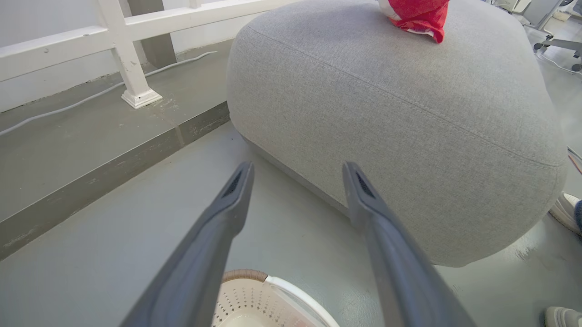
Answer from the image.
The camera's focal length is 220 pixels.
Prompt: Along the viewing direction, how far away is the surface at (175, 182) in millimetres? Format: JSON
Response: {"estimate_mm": 507}

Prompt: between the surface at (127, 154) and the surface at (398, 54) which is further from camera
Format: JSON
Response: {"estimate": "surface at (127, 154)"}

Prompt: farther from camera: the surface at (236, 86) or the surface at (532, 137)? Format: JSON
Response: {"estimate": "surface at (236, 86)"}

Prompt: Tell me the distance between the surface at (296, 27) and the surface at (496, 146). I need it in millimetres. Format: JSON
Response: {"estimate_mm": 317}

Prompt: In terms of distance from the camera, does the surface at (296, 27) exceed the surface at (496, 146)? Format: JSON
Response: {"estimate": true}

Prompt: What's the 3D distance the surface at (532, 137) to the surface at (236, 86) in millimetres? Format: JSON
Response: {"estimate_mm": 434}

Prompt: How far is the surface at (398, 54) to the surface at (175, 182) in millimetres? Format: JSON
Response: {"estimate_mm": 505}

